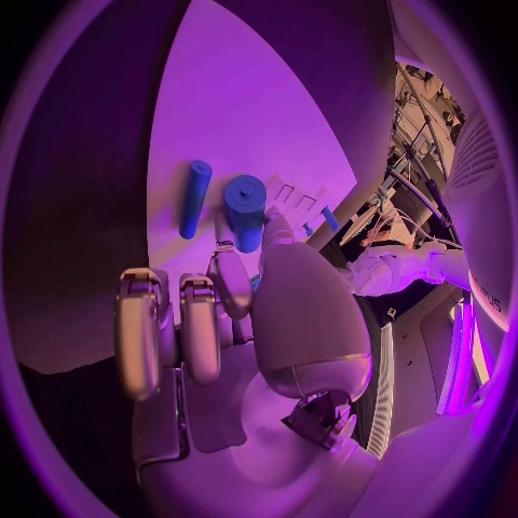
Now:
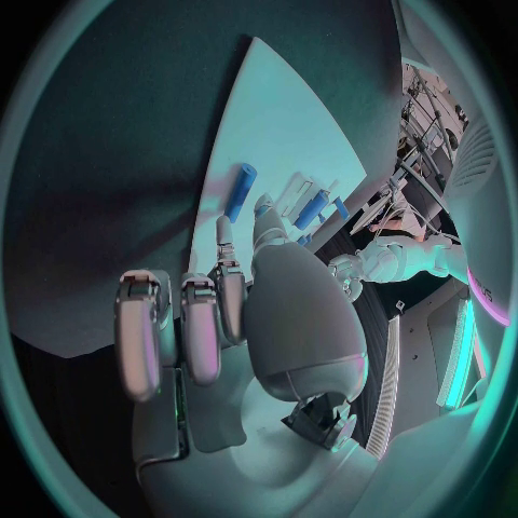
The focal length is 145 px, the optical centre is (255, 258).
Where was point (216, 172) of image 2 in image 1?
[159, 173]
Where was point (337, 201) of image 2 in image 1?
[325, 211]
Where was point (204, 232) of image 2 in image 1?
[159, 251]
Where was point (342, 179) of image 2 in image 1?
[331, 186]
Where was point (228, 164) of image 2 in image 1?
[173, 163]
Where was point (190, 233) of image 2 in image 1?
[143, 251]
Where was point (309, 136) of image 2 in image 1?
[286, 126]
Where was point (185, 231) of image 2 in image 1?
[136, 249]
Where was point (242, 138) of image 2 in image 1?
[188, 126]
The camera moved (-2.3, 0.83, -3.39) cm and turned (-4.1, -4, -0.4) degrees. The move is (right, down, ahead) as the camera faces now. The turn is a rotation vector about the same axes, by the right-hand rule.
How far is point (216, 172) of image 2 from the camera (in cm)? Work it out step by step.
Match in image 1: (159, 173)
Lens distortion: too large to triangulate
Depth by eye ≈ 10.8 cm
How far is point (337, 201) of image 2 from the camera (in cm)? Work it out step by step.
Match in image 1: (325, 211)
Lens distortion: too large to triangulate
Depth by eye ≈ 27.1 cm
